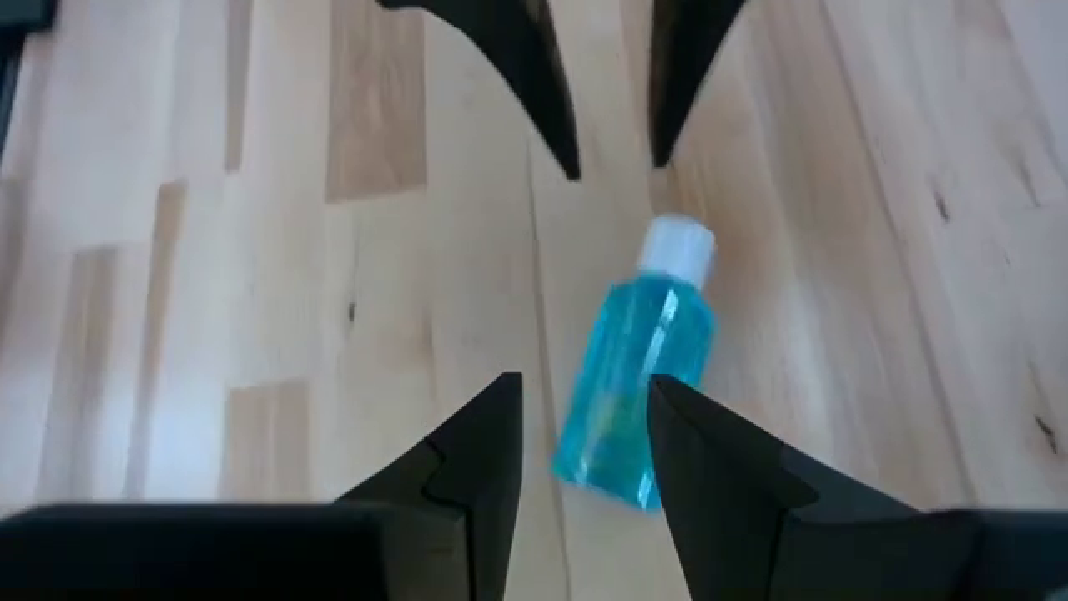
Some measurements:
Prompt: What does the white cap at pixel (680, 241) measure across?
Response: About 2.4cm.

